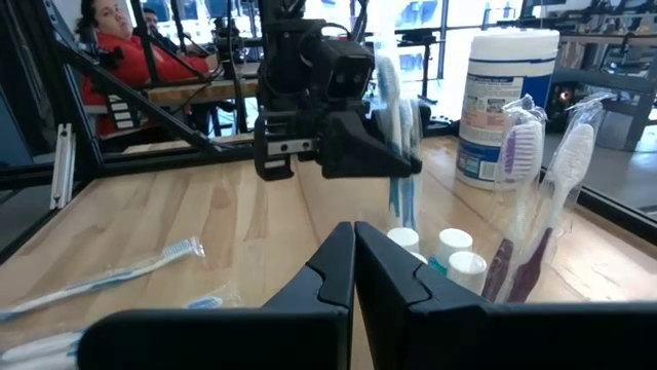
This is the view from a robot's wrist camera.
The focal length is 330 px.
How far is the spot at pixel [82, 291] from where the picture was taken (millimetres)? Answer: 341 mm.
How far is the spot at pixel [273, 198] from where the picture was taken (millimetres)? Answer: 503 mm.
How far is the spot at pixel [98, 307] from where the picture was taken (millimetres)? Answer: 323 mm.
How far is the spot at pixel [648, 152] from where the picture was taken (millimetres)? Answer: 2552 mm.
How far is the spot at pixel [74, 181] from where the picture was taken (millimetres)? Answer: 581 mm.
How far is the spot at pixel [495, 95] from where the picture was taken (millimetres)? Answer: 428 mm.
